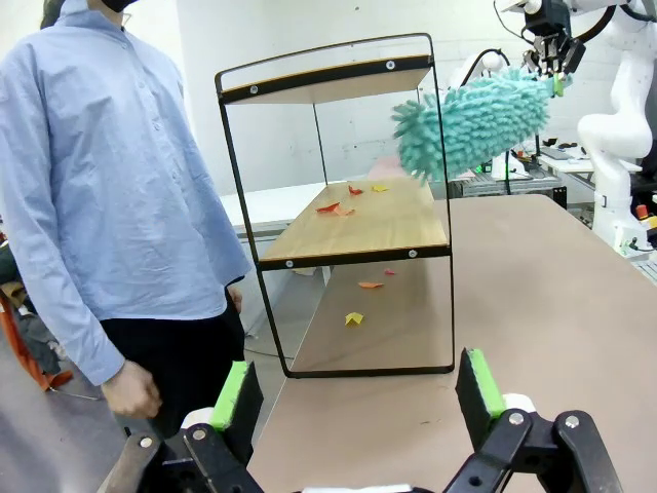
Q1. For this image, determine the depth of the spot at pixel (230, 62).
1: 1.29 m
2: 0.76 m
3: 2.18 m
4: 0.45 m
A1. 3

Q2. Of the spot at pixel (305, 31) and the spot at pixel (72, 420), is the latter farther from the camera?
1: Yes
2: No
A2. 2

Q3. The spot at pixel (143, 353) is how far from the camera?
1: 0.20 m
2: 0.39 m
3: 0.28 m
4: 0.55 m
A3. 4

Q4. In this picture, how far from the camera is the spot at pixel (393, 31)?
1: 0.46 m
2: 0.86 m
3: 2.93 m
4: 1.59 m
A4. 3

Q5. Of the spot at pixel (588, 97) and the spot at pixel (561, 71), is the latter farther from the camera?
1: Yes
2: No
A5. 2

